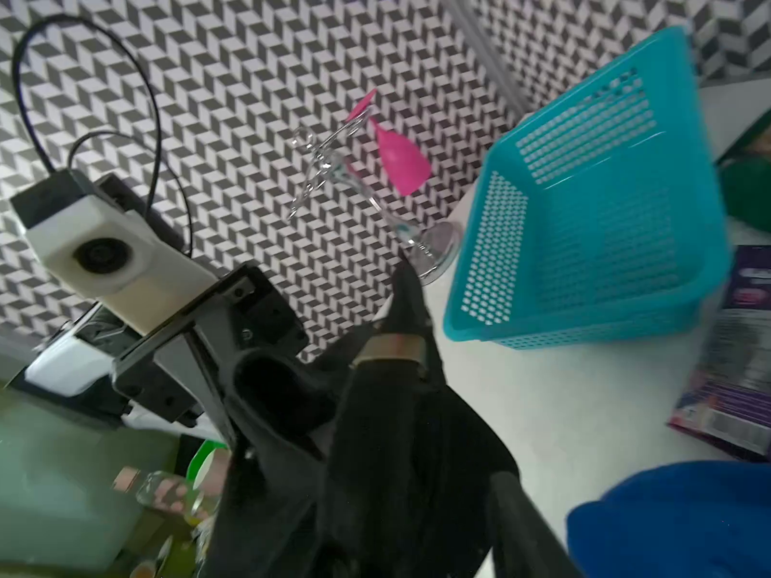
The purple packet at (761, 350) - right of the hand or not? yes
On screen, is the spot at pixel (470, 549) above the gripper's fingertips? No.
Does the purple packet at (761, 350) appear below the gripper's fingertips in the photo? No.
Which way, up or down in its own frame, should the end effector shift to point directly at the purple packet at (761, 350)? Down.
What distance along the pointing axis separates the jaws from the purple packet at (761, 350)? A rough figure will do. Approximately 0.14 metres.
